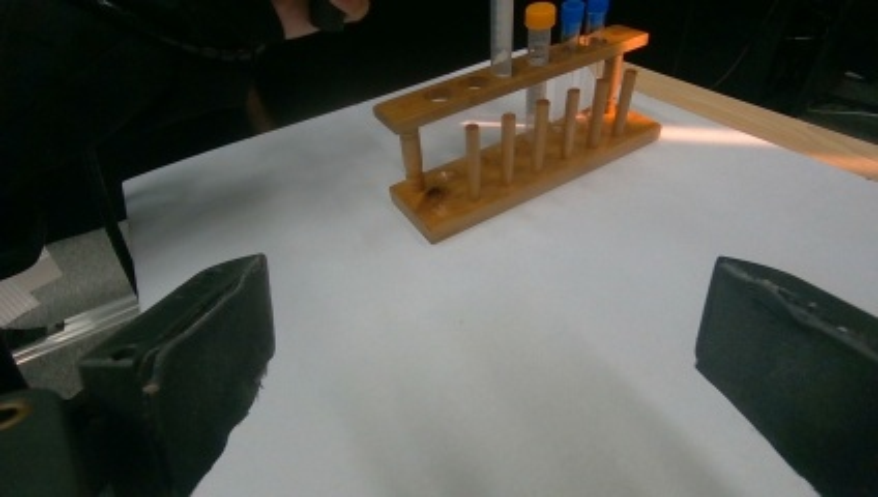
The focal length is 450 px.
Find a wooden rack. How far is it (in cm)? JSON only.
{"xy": [452, 195], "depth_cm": 34.4}
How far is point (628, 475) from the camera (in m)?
0.200
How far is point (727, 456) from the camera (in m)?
0.202
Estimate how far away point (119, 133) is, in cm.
32.0
